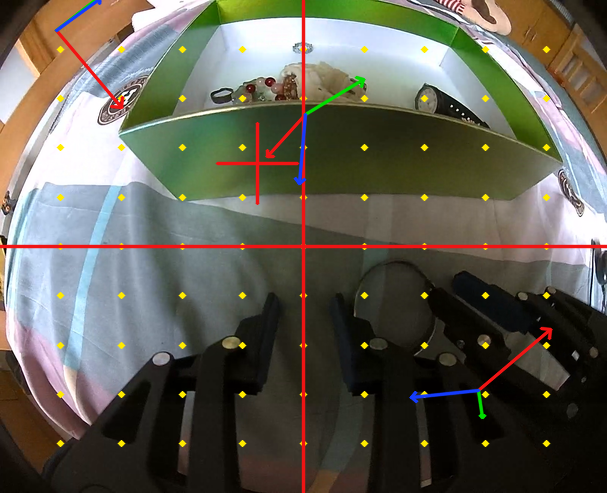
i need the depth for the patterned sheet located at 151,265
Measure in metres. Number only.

0.123

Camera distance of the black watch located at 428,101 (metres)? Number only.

0.144

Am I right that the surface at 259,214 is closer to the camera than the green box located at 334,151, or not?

no

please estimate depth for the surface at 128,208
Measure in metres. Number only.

0.133

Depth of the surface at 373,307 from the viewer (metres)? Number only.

0.123

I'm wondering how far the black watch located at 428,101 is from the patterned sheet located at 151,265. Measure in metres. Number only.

0.236

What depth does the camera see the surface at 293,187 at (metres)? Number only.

0.130

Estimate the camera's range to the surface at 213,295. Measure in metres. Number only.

0.121

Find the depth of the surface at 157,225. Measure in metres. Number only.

0.130

